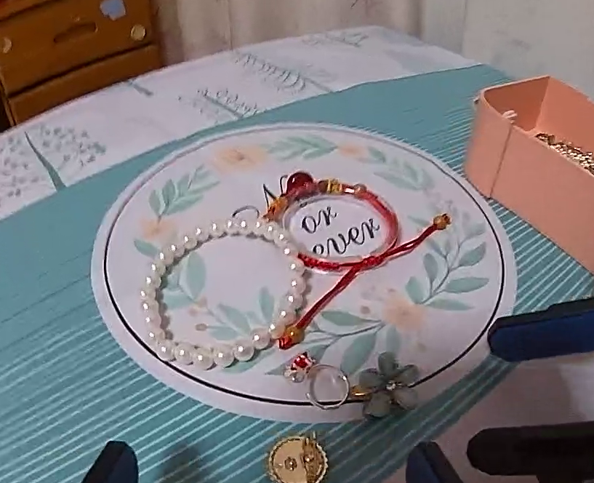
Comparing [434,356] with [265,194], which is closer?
[434,356]

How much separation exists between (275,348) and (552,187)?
6.29 inches

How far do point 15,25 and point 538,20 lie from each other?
0.803 metres

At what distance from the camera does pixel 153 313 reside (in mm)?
163

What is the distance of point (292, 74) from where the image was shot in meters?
0.364

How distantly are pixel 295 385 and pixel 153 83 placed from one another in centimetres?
30.8

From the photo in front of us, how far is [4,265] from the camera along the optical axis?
0.194 metres

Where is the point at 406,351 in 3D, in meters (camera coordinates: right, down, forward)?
(0.041, 0.040, 0.159)

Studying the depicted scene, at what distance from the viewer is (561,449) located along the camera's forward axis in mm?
94

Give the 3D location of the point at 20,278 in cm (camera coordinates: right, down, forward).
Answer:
(-13.2, 1.3, 18.6)

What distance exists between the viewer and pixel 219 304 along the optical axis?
17.5 cm

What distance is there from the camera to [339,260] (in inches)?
7.66

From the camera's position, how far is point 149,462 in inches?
4.90

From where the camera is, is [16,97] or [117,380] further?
[16,97]

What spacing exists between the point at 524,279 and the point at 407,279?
0.060 metres

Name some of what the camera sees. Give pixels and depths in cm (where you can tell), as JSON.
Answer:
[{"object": "pink tray", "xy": [545, 182], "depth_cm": 20.3}, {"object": "pearl bracelet", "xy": [223, 293]}]

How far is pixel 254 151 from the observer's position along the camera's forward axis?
263mm

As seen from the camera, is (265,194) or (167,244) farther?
(265,194)
